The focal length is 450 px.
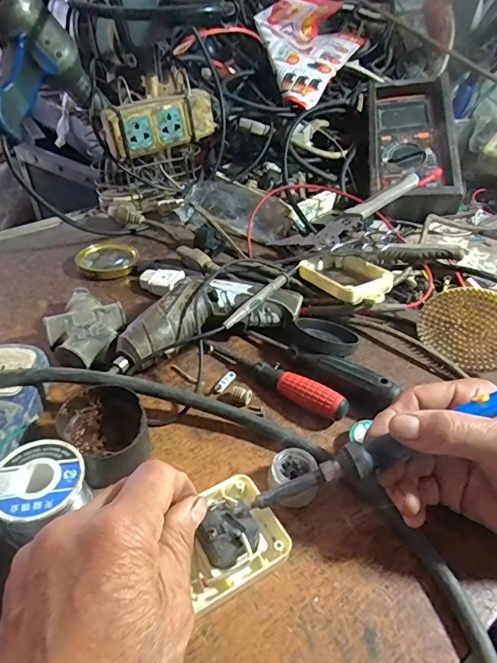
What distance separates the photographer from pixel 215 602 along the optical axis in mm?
254

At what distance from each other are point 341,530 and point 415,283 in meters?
0.307

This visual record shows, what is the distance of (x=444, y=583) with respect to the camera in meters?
0.260

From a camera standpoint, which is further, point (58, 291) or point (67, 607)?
point (58, 291)

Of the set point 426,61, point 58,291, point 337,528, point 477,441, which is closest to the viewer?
point 477,441

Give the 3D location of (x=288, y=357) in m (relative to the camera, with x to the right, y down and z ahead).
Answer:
(0.035, 0.024, 0.398)

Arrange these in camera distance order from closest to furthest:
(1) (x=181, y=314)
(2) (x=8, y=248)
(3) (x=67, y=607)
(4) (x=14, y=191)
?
(3) (x=67, y=607) < (1) (x=181, y=314) < (2) (x=8, y=248) < (4) (x=14, y=191)

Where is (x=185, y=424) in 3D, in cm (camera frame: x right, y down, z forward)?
(-4.9, 7.3, 35.0)

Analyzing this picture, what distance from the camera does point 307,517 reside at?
11.67 inches

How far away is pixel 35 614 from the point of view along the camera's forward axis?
177mm

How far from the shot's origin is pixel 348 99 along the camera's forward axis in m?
0.721

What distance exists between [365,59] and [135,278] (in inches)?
25.83

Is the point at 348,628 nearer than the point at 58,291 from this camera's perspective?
Yes

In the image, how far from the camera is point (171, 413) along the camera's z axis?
1.168ft

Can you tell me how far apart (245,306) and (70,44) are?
343 mm

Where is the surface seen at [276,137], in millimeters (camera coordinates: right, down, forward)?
(40, -277, 637)

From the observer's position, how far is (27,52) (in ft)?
1.442

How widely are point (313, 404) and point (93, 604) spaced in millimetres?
212

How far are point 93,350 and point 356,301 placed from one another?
0.798 ft

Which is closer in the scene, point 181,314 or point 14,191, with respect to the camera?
point 181,314

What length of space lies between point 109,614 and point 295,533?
144 millimetres

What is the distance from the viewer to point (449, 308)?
0.420 metres

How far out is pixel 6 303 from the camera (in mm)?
458
